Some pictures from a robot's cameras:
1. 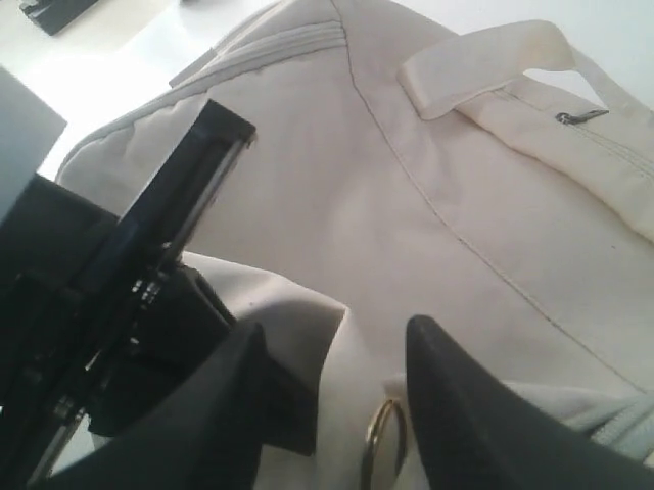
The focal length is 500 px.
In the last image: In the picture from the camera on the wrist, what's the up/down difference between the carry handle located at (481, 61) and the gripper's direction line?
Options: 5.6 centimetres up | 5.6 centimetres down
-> 5.6 centimetres up
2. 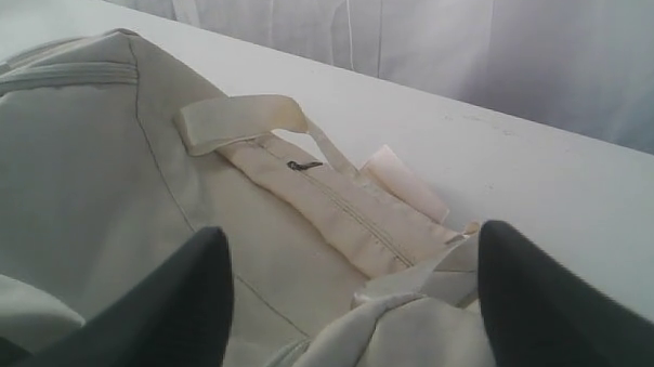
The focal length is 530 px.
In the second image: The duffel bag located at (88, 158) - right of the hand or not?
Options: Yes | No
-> No
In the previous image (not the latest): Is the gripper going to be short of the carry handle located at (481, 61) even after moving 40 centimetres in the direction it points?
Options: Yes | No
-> No
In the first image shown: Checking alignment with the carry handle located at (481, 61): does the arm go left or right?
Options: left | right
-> right
